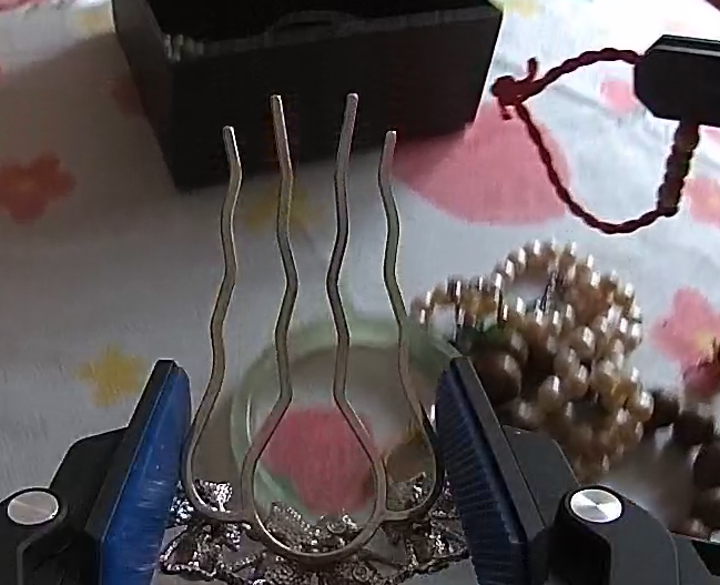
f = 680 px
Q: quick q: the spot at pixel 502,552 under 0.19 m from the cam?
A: Yes
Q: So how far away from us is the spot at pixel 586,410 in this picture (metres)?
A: About 0.186 m
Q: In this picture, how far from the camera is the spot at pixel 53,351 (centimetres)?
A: About 18.7 cm
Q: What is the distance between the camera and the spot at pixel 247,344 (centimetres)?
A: About 19.9 cm
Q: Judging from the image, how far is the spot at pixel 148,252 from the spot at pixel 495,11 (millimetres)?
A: About 152 mm
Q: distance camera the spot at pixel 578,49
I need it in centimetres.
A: About 33.6 cm
